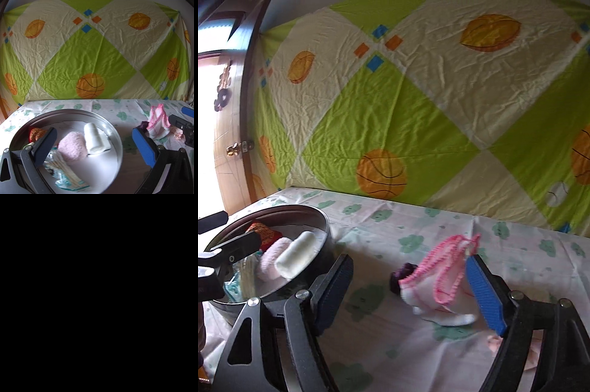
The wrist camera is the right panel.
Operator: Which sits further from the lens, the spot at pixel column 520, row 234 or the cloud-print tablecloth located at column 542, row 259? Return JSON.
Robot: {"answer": "spot at pixel column 520, row 234"}
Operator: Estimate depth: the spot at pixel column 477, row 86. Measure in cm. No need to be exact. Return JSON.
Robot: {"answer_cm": 31}
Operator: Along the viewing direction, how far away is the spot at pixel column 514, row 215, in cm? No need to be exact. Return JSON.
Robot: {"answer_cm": 39}
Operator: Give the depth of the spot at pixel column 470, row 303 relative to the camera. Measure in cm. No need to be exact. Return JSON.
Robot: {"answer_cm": 15}
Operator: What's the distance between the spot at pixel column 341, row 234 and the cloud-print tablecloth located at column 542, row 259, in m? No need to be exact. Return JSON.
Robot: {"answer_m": 0.41}
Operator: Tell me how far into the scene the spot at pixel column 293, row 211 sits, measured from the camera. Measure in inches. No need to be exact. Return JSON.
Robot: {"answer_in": 14}
